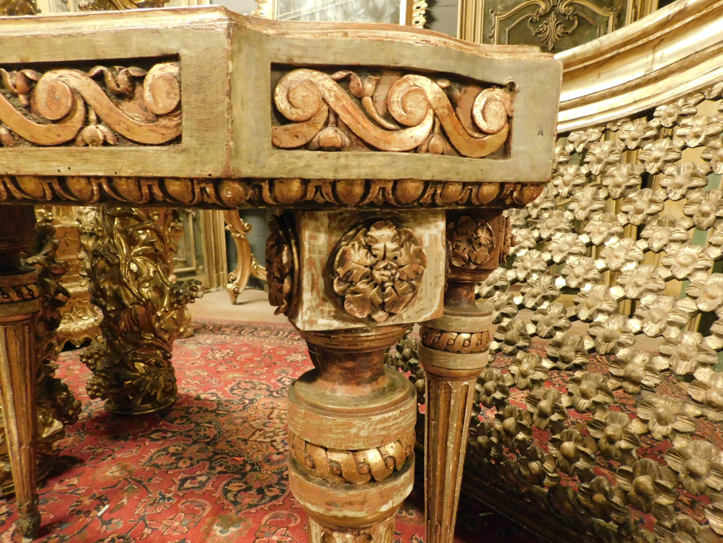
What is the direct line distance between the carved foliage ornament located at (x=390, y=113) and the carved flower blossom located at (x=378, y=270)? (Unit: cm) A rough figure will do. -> Best guess: 11 cm.
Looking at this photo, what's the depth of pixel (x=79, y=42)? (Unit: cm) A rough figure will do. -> It's roughly 35 cm from the lens.
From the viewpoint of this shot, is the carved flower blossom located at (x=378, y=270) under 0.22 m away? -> No.
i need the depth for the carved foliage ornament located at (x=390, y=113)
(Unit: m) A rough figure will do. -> Roughly 0.37 m from the viewpoint.
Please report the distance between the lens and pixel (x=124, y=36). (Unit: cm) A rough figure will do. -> 34 cm.
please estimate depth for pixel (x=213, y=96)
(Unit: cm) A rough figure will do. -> Roughly 34 cm.
